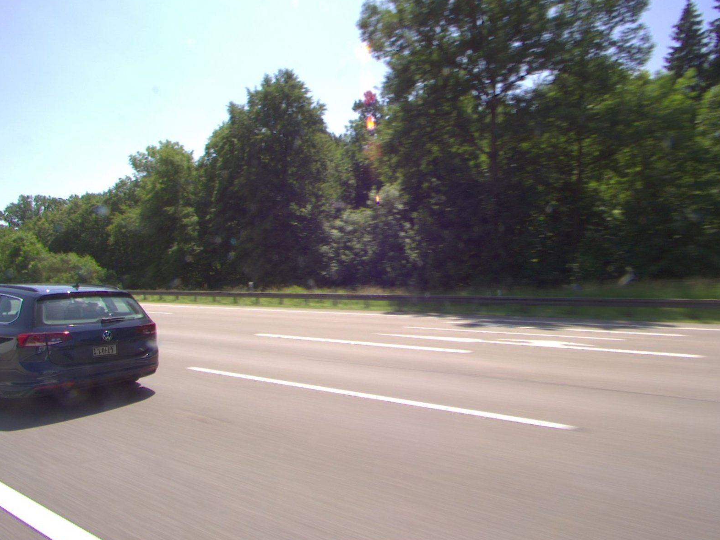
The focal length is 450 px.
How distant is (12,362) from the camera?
485cm

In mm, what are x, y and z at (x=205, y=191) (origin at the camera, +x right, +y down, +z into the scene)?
(-17511, -8640, 52254)

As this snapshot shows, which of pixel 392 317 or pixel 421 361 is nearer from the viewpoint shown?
pixel 421 361

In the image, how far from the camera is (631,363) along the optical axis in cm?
777

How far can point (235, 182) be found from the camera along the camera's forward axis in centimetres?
4010

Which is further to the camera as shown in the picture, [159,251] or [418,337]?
[159,251]

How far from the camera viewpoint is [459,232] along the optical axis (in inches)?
1211

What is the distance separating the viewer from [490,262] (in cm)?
2975

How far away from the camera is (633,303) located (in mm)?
16066

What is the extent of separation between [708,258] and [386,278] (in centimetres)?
1981

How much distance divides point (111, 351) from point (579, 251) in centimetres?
2900

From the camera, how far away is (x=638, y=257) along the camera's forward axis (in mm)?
26334

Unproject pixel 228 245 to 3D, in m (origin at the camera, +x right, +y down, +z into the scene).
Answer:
(-13.35, -2.39, 46.63)

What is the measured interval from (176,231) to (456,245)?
112 feet

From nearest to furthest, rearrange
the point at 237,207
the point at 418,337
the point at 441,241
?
the point at 418,337
the point at 441,241
the point at 237,207

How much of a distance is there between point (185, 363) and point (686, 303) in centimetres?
1666

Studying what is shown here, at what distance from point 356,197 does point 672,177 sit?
25709mm

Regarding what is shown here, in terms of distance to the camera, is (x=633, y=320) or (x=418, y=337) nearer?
(x=418, y=337)

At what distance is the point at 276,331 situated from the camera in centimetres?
1318

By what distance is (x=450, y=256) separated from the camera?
30115 millimetres

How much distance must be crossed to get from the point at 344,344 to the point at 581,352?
16.5 ft

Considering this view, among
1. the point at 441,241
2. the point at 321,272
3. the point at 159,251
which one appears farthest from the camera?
the point at 159,251

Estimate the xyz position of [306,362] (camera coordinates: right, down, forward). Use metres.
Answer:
(-0.95, 1.61, 8.15)
